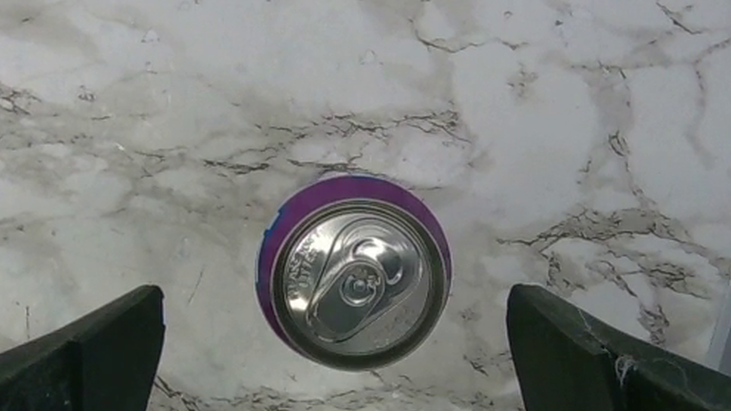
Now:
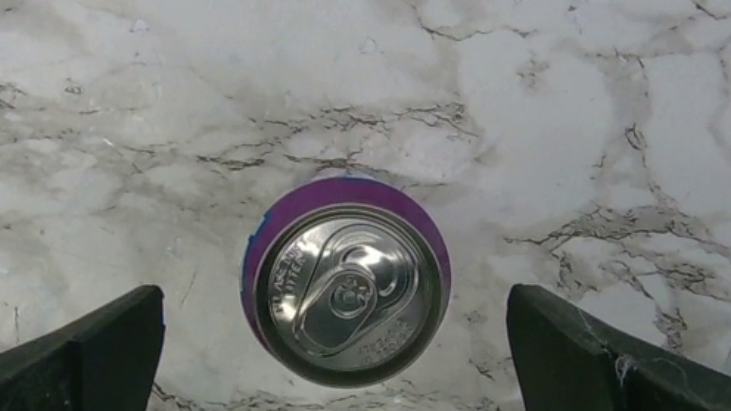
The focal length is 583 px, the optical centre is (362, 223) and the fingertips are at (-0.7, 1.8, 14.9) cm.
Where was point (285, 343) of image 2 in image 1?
[298, 330]
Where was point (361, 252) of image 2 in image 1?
[370, 244]
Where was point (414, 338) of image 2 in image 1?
[418, 326]
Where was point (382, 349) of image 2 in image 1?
[389, 335]
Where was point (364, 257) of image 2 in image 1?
[373, 248]
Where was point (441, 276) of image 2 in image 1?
[444, 268]
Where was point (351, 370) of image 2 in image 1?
[360, 355]
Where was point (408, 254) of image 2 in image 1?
[414, 246]
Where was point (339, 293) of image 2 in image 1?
[349, 282]
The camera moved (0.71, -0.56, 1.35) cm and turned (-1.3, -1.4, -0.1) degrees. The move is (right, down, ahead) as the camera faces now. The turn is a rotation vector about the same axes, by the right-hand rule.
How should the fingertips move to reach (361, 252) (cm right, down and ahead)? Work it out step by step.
Same point in image 1: (370, 244)
Lens distortion: small
Without the rotation = (370, 244) rotated by (1.3, 1.4, 0.1) degrees = (384, 231)
Parallax in x = 384 − 361 = 23 px
Pixels from centre = 384 − 362 = 22 px
Depth = (focal length × move right − pixels from centre × move ahead) ÷ parallax = (583 × 0.71 − 22 × 1.35) ÷ 23 = (413.93 − 29.7) ÷ 23 = 384.23 ÷ 23 = 16.7 cm
Right of the camera = (x − centre x) × depth ÷ focal length = (361 − 362) × 16.7 ÷ 583 = 0.0 cm
Down from the camera = (y − centre y) × depth ÷ focal length = (252 − 223) × 16.7 ÷ 583 = 0.8 cm
Offset = (right, down, depth) − fingertips = (0.0, 0.8, 16.7) − (-0.7, 1.8, 14.9) = (0.7, -1.0, 1.8) cm
Would the fingertips close on that exact spot? no
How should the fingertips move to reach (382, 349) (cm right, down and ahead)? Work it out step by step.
Same point in image 1: (389, 335)
Lens distortion: small
Without the rotation = (389, 335) rotated by (1.3, 1.4, 0.1) degrees = (403, 322)
Parallax in y = 322 − 349 = -27 px
Pixels from centre = 322 − 223 = 99 px
Depth = (focal length × move down − pixels from centre × move ahead) ÷ parallax = (583 × (-0.56) − 99 × 1.35) ÷ (-27) = (-326.48 − 133.65) ÷ (-27) = -460.13 ÷ (-27) = 17.0 cm
Right of the camera = (x − centre x) × depth ÷ focal length = (382 − 362) × 17.0 ÷ 583 = 0.6 cm
Down from the camera = (y − centre y) × depth ÷ focal length = (349 − 223) × 17.0 ÷ 583 = 3.7 cm
Offset = (right, down, depth) − fingertips = (0.6, 3.7, 17.0) − (-0.7, 1.8, 14.9) = (1.3, 1.9, 2.1) cm
Would the fingertips close on that exact spot? no
